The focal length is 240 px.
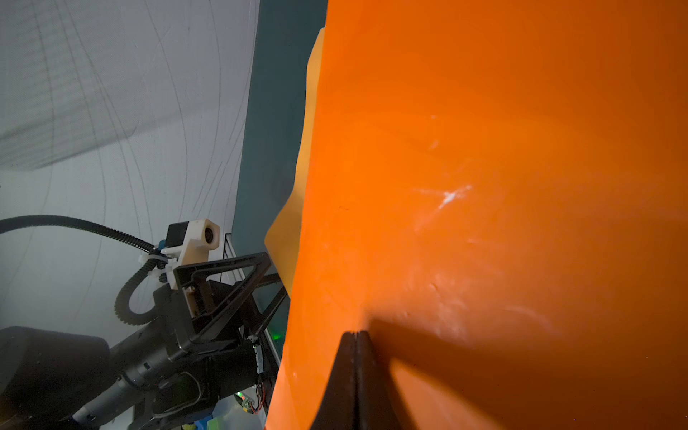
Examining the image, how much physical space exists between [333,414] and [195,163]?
54.5 cm

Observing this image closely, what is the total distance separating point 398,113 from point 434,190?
0.03 m

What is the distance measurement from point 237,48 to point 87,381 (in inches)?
19.47

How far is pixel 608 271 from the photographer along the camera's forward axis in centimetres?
4.7

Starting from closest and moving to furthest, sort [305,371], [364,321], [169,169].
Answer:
1. [364,321]
2. [305,371]
3. [169,169]

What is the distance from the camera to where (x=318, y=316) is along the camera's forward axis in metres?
0.12

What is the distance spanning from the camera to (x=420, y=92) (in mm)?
74

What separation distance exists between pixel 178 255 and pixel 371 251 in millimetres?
199

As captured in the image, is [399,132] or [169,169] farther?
[169,169]

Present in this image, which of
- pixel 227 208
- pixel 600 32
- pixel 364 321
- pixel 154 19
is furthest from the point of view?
pixel 227 208

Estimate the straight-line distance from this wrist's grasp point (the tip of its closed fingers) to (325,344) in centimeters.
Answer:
2.4

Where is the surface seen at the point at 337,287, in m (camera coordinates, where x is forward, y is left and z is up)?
(0.111, 0.005, -0.033)

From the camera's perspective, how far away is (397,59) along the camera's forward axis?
8.2 centimetres

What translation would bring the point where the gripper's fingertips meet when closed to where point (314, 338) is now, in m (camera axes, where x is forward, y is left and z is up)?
(0.024, 0.017, -0.009)

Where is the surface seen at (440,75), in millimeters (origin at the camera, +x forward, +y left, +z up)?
(69, -27, 36)

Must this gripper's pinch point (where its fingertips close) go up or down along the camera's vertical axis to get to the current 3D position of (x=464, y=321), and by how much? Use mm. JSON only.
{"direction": "up", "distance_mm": 19}

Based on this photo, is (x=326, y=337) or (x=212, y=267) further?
(x=212, y=267)

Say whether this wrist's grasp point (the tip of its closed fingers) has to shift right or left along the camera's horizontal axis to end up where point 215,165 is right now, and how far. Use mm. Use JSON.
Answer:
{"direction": "left", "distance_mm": 281}

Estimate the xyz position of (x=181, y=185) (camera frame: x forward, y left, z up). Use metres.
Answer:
(0.491, 0.340, 0.048)

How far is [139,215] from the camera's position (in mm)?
469

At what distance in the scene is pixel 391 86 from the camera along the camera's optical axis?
83mm

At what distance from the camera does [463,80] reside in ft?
0.21

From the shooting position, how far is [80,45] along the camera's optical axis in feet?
1.17

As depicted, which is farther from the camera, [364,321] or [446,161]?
[364,321]

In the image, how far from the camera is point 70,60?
1.175 feet

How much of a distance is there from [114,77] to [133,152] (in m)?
0.11
